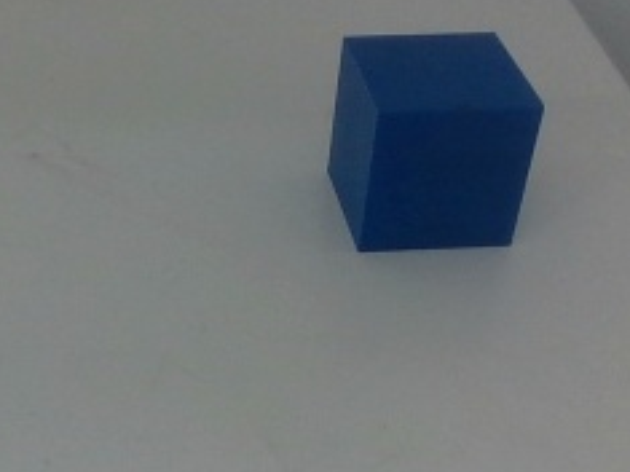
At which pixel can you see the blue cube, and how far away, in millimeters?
(430, 138), 368 millimeters

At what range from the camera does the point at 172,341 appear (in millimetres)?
347

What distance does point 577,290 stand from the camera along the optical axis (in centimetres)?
38.7

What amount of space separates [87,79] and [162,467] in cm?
21.7

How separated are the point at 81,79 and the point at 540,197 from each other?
0.181m

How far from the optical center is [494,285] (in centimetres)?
38.6

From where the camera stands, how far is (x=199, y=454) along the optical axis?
0.309 m

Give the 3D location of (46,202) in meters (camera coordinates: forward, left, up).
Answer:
(0.401, 0.089, 0.012)

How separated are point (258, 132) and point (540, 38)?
0.148 m

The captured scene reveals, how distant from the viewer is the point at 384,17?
1.786 ft

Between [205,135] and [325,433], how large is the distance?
0.161 m

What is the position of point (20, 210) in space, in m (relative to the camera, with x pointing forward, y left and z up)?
(0.396, 0.098, 0.009)

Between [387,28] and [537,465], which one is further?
[387,28]

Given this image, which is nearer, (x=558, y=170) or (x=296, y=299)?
(x=296, y=299)

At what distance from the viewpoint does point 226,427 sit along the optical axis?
0.319 meters

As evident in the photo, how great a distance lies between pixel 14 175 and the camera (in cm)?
41.3

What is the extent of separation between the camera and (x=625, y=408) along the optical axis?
13.44 inches

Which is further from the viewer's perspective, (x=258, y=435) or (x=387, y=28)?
(x=387, y=28)
